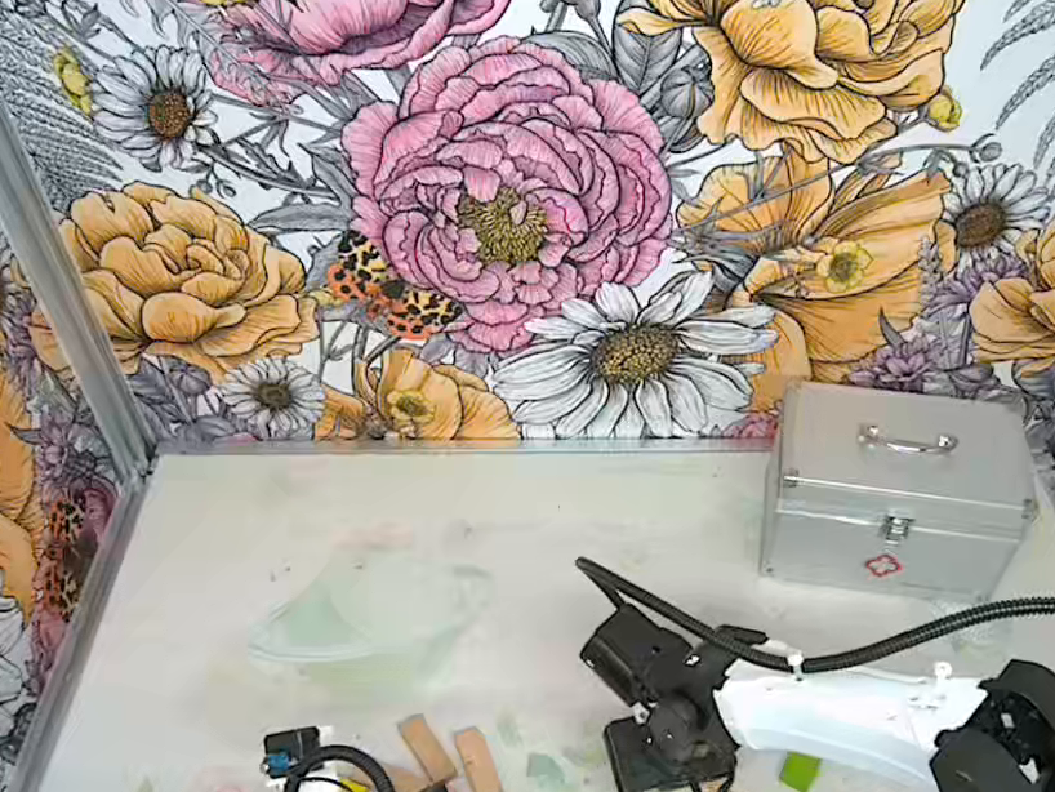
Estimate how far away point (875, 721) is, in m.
0.571
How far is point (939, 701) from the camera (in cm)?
55.5
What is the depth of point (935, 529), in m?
1.016
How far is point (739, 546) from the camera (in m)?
1.115
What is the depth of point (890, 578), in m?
1.104
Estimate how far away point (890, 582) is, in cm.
111.2
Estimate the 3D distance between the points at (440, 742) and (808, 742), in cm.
44.7
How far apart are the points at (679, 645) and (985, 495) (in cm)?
41.4
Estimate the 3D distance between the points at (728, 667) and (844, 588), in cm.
50.4
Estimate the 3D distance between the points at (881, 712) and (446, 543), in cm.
66.1
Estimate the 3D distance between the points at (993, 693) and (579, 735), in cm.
50.1
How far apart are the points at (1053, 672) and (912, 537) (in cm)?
48.9
